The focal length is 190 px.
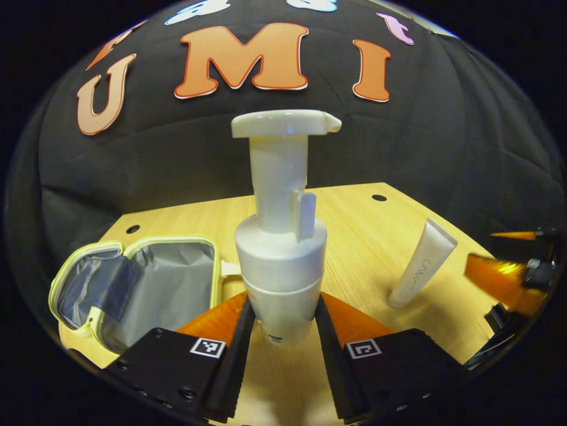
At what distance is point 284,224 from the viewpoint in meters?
0.081

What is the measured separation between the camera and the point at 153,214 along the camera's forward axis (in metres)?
0.600

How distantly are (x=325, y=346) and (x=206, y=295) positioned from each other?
284 mm

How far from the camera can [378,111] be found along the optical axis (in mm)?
547

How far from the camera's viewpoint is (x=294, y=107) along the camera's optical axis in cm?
49.8

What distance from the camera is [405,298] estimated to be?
224mm

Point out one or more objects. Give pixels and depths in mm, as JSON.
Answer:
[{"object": "table", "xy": [357, 236], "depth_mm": 447}, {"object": "pump bottle", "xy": [280, 249], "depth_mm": 78}, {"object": "tube", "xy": [421, 263], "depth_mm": 189}]

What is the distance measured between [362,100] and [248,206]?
0.589m

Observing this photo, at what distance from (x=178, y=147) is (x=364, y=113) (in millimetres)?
643

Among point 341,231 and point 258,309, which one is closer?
point 258,309

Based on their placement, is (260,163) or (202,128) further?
(202,128)

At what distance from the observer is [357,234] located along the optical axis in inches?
17.79

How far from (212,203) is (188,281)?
1.291ft

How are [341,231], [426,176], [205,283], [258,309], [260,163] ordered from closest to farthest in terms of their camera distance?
[260,163], [258,309], [205,283], [341,231], [426,176]

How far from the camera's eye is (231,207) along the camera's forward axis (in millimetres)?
621

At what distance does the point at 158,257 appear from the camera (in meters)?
0.358

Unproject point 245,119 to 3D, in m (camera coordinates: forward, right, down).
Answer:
(0.063, -0.015, -0.041)

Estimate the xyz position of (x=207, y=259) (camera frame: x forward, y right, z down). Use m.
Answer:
(0.362, -0.159, 0.109)
